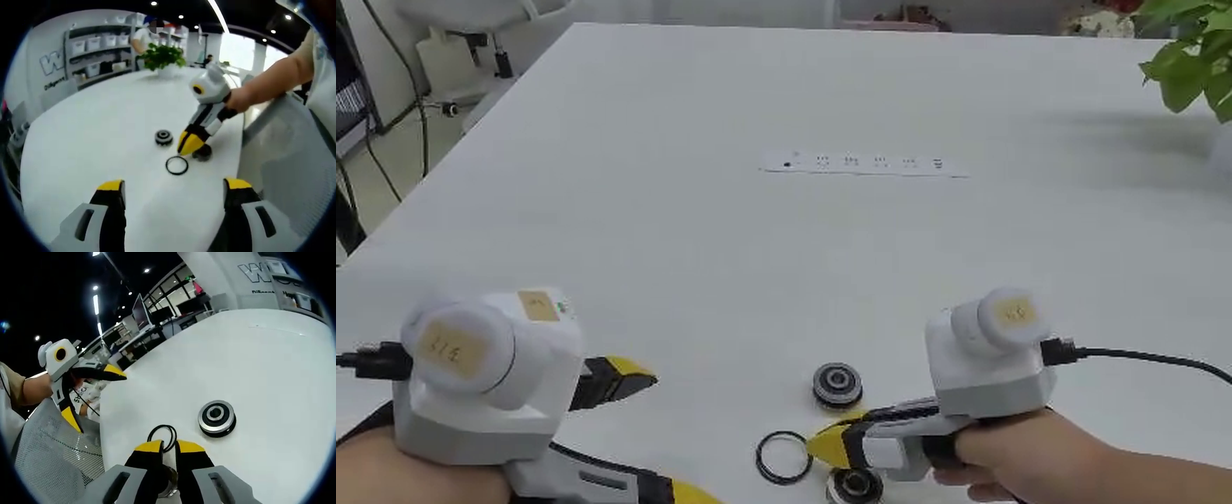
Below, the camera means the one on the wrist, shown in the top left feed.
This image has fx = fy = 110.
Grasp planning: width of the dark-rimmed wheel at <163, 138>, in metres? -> ~0.041 m
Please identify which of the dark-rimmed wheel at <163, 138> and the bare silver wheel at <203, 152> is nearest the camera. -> the bare silver wheel
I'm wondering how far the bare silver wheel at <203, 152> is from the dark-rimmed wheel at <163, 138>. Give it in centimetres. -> ~9.5 cm
